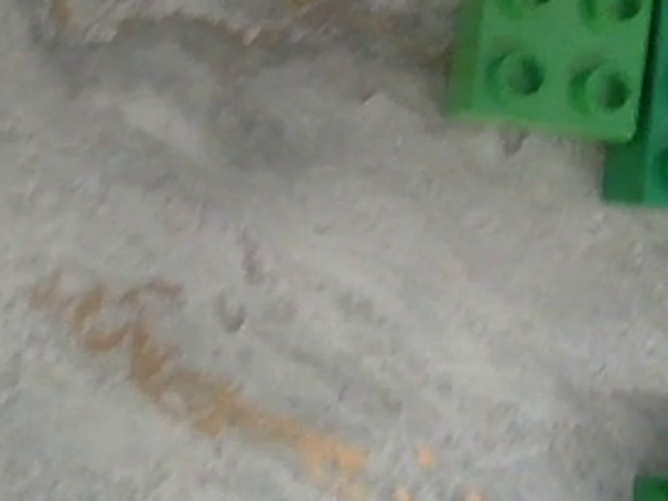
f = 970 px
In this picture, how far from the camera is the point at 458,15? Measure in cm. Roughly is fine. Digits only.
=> 19
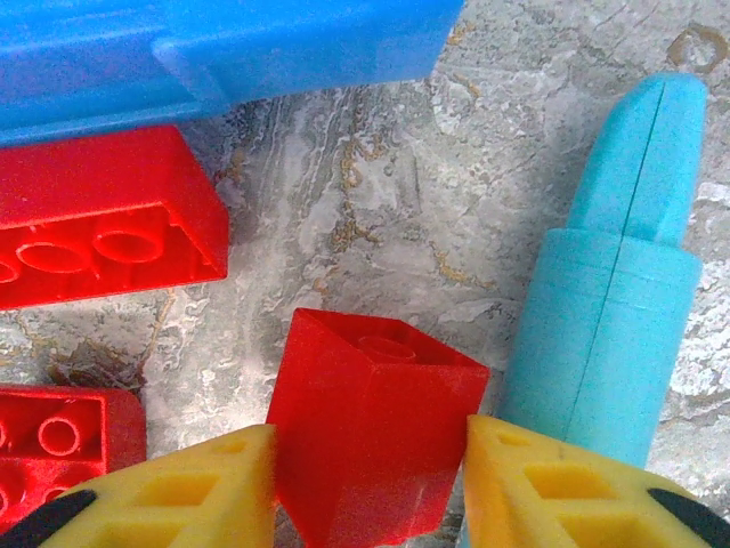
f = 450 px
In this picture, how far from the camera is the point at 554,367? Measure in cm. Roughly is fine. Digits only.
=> 10
